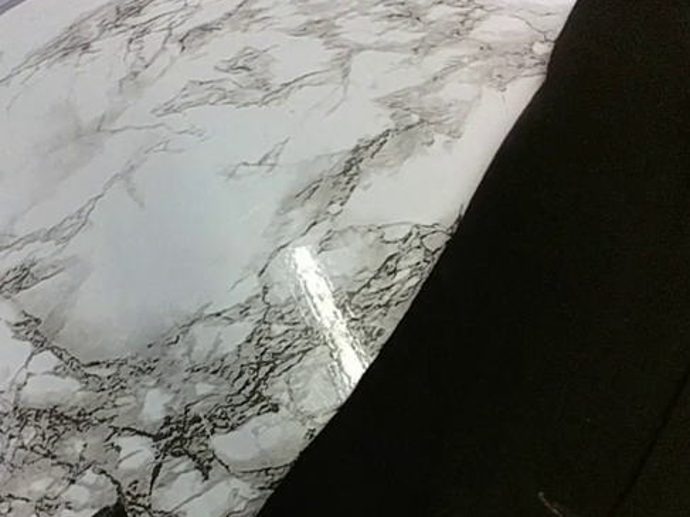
1. Give the depth of point (472, 281) relative to the camera. [cm] Return JSON.
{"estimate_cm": 19.8}
2. What's the depth to point (245, 285) in cm? Return JSON.
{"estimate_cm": 20.6}
3. Is point (30, 34) less than 51 centimeters away from where the picture was taken? Return JSON.
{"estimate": true}
4. what is distance between point (400, 371) and point (591, 155)
[cm] Return JSON.
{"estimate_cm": 14.6}
5. Camera-to-point (142, 63) range in cm? Return JSON.
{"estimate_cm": 23.9}
